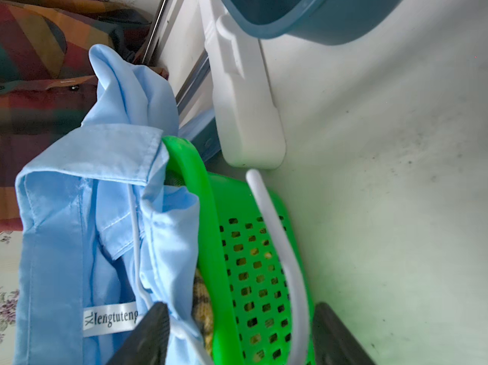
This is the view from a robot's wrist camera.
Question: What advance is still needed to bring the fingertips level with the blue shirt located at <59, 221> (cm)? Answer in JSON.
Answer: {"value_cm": 11.9}

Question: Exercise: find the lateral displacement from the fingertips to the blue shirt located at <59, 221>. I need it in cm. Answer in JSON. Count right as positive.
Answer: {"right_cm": -15.8}

